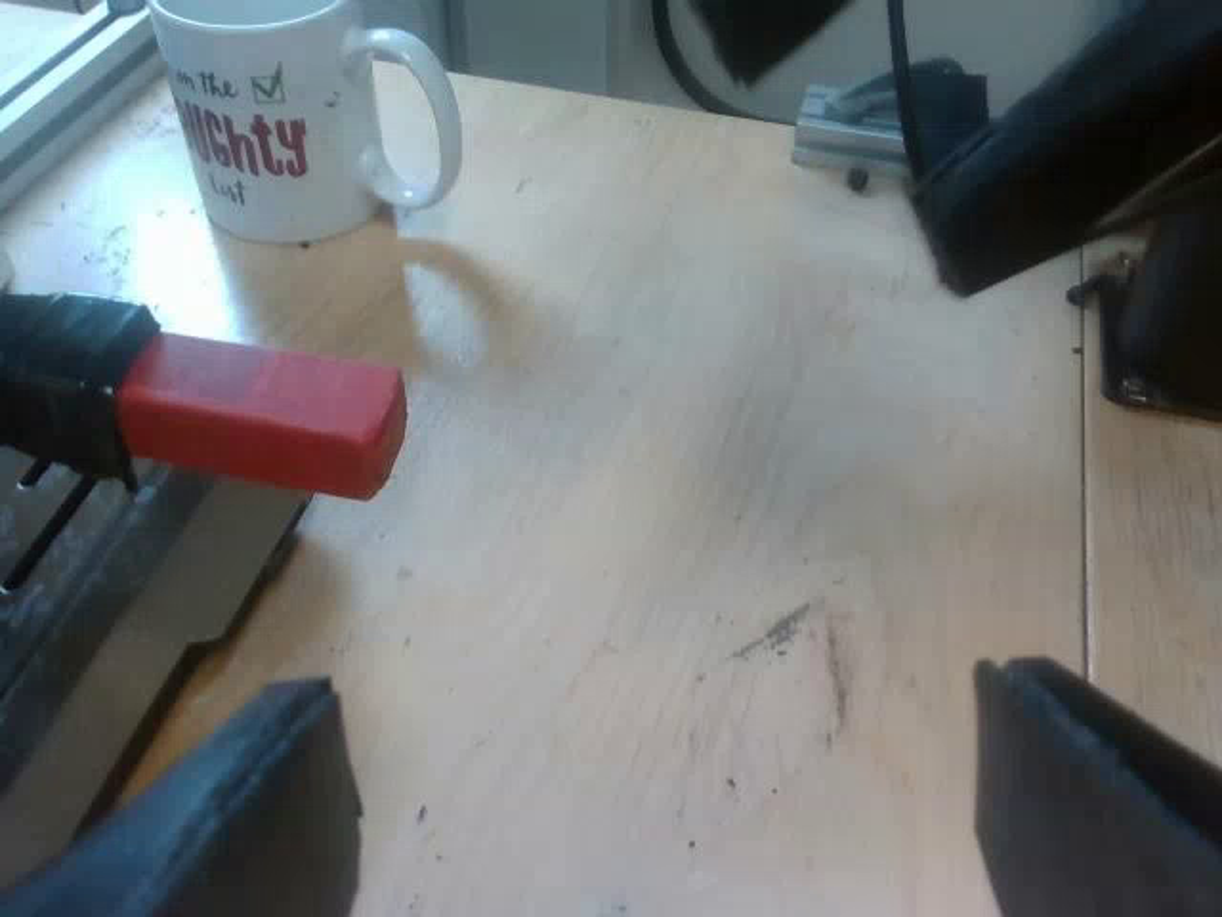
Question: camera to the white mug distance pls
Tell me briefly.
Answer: Approximately 44.4 cm.

